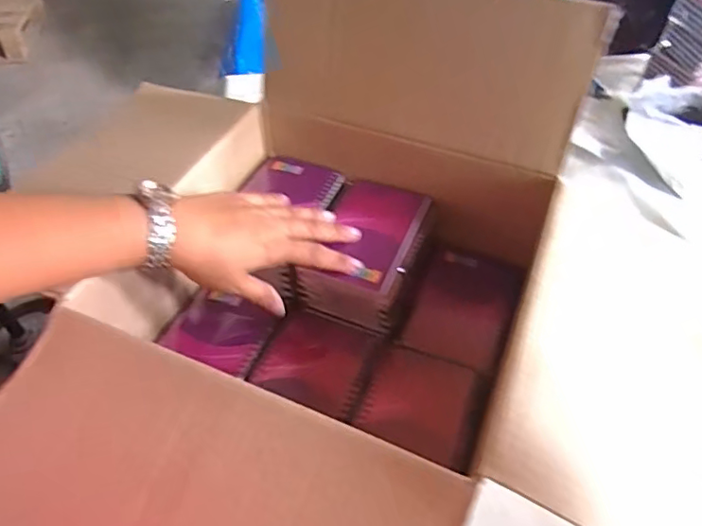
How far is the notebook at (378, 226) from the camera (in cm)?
52.2
